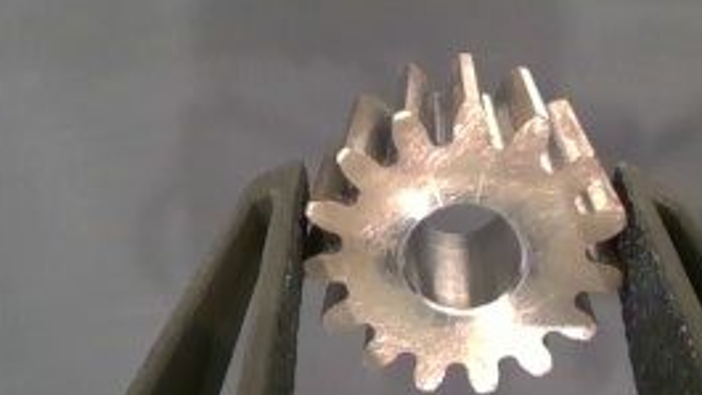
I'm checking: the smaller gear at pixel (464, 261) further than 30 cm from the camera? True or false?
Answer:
False.
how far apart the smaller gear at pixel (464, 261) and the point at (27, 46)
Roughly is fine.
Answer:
Roughly 12 cm.
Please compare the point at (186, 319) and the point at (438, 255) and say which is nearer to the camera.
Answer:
The point at (186, 319).
